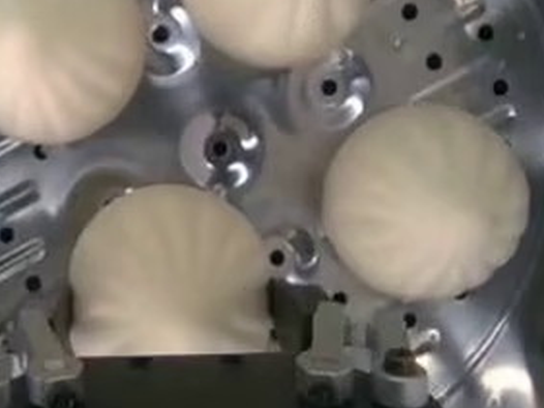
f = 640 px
the surface at (527, 167) distance from lens = 27 cm.
front-most of the surface at (74, 62), the surface at (508, 405) = The surface at (74, 62).
viewer distance to the surface at (111, 144) = 25 cm.
measured depth of the surface at (188, 345) = 22 cm.
the surface at (159, 327) depth (from camera) = 22 cm.
real distance the surface at (527, 167) to the surface at (159, 327) = 15 cm.
